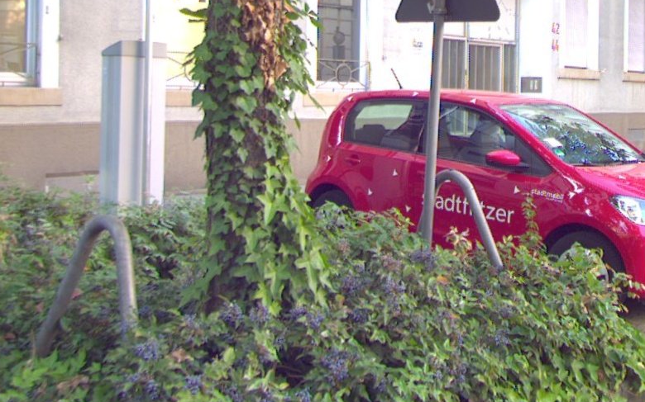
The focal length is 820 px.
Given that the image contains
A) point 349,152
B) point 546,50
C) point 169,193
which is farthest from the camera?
point 546,50

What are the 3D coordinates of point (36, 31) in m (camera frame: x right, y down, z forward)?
(-2.97, -1.73, 8.78)

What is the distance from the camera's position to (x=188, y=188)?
9966 mm

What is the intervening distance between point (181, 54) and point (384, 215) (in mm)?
4454

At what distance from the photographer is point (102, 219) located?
5683mm

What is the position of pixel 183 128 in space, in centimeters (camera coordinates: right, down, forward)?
(-160, -84, 979)

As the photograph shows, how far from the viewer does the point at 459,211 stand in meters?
6.15

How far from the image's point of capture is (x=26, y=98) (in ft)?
28.3

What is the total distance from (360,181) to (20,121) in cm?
384

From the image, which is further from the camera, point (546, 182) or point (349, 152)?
point (349, 152)

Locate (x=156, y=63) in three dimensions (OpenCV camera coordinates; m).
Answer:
(-7.02, -5.73, 35.48)

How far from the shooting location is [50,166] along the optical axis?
28.9 ft

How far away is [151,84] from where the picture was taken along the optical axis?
35.5 metres

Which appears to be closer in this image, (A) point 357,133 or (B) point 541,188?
(B) point 541,188

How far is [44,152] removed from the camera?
8.79 m

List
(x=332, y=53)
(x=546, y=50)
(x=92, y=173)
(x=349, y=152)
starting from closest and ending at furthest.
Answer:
(x=92, y=173) < (x=349, y=152) < (x=332, y=53) < (x=546, y=50)

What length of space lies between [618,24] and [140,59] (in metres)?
24.0

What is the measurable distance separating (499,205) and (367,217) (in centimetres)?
134

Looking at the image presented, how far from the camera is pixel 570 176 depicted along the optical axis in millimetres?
5536

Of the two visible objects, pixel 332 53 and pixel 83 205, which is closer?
pixel 83 205

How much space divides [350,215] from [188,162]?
134 inches

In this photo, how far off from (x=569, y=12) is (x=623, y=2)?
1.81 meters

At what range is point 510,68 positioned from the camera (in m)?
14.9
